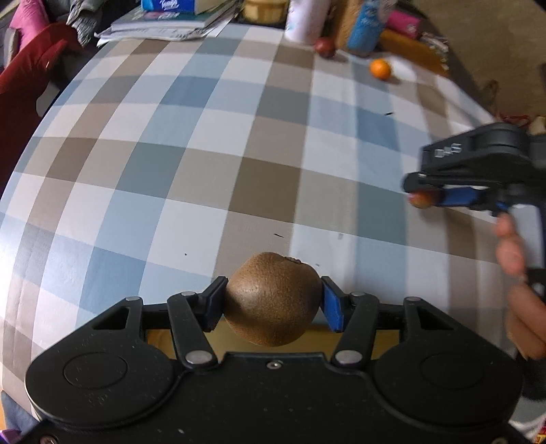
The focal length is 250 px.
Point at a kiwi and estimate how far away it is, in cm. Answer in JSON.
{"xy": [273, 299], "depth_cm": 11.8}
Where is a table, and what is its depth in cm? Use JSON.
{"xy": [191, 178], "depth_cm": 25.1}
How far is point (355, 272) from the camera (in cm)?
23.6
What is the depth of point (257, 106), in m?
0.298
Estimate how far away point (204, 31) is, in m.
0.360
